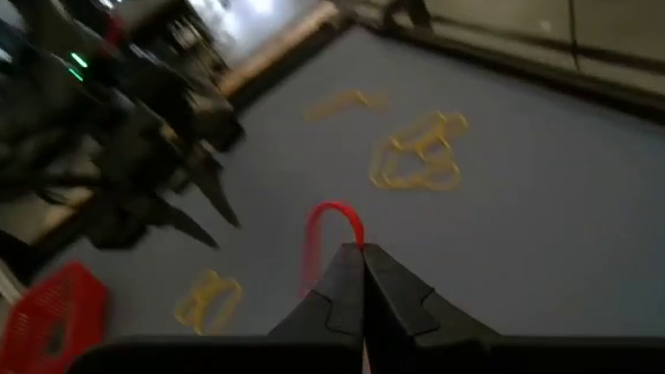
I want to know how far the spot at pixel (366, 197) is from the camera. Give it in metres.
Its depth is about 0.432 metres.
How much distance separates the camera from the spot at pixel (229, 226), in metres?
Estimated at 0.497 metres.
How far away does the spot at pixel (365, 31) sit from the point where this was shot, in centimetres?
The camera is 68.5 centimetres from the spot at pixel (365, 31).
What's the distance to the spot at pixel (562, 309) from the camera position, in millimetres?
It's roughly 279 millimetres from the lens.
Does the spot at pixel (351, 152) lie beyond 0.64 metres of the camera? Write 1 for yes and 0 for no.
0
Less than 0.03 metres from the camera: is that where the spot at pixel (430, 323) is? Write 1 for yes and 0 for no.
0
